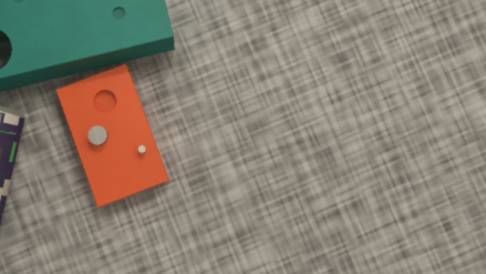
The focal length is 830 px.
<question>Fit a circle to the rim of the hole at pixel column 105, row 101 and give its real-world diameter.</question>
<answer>20 millimeters</answer>
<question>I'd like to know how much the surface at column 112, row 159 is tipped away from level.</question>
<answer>0 deg</answer>
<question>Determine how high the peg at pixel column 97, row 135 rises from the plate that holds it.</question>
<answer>14 millimeters</answer>
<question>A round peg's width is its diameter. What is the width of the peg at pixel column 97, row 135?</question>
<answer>16 millimeters</answer>
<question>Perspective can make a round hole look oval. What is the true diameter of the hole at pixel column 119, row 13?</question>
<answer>10 millimeters</answer>
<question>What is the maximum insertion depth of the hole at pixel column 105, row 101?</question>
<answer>8 millimeters</answer>
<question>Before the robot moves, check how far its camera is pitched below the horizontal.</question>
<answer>85 deg</answer>
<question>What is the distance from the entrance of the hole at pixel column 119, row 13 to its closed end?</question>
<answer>4 millimeters</answer>
